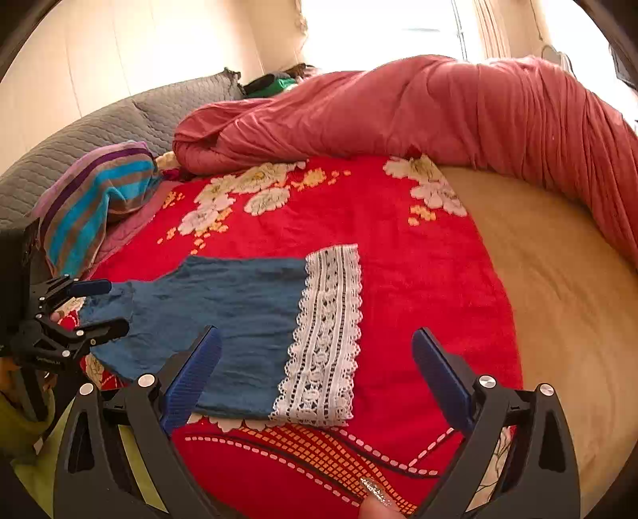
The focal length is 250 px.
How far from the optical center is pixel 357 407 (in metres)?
0.172

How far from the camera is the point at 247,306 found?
0.286 m

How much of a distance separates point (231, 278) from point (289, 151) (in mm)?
462

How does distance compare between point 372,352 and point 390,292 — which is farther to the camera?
point 390,292

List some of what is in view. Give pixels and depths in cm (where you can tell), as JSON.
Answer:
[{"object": "grey quilted cushion", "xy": [119, 119]}, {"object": "striped pillow", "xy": [99, 191]}, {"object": "pants", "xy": [239, 311], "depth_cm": 28.2}]

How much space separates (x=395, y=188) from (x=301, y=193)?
0.654 feet

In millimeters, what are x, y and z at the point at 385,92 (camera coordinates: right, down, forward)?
(181, -446, 510)

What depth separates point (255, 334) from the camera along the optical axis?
25.0 centimetres

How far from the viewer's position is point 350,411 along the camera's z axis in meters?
0.158

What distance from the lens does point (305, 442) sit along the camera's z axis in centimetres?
15.9

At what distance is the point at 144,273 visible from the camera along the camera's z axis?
1.428 ft

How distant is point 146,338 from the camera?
279 mm

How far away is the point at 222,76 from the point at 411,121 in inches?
72.85

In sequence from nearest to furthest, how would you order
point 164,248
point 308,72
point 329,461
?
point 329,461, point 164,248, point 308,72

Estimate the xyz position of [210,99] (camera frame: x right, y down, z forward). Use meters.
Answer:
(-0.754, -1.168, 1.339)

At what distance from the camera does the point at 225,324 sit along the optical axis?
0.885 feet

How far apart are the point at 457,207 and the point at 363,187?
0.196 metres

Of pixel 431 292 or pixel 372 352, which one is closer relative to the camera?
pixel 372 352
